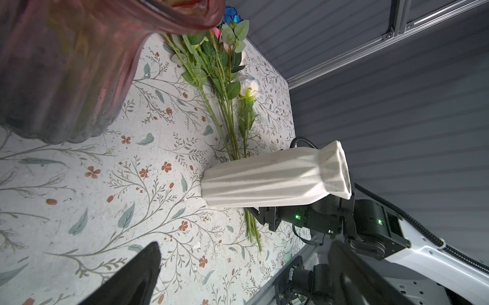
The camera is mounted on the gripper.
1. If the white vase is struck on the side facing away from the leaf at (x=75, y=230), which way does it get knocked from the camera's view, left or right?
left
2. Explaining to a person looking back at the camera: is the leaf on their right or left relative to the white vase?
right
